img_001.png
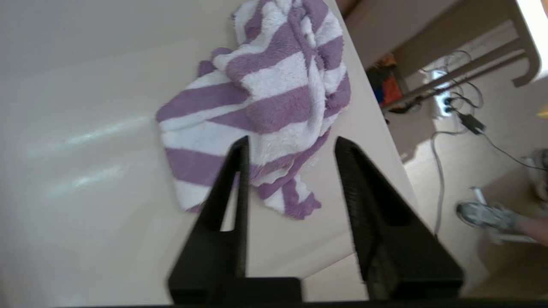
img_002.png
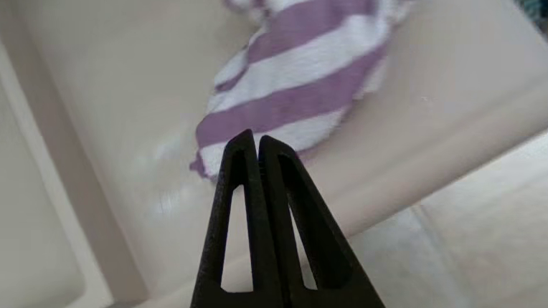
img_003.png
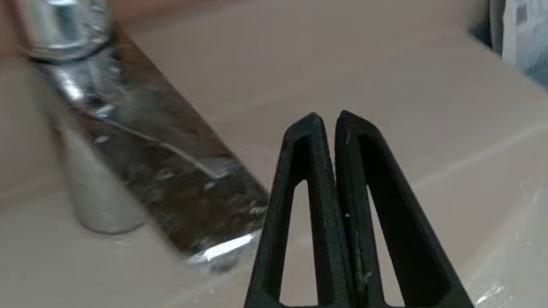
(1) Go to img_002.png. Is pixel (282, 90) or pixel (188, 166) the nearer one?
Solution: Pixel (282, 90).
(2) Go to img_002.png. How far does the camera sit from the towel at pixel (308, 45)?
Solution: Approximately 12.9 inches.
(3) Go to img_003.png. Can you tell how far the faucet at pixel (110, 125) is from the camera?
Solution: Approximately 9.3 inches.
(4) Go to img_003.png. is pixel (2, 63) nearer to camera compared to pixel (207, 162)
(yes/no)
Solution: No.
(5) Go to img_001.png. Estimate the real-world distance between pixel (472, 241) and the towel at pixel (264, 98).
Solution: Approximately 57.4 inches.
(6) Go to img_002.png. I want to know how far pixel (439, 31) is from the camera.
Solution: Approximately 15.1 inches.
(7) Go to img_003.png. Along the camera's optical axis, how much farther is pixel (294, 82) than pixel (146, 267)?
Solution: Approximately 3.5 inches.
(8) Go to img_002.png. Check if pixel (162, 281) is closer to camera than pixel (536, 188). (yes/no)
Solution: Yes.
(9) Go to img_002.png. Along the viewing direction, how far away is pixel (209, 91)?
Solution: Approximately 15.7 inches.
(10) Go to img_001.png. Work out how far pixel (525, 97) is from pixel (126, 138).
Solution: Approximately 73.8 inches.
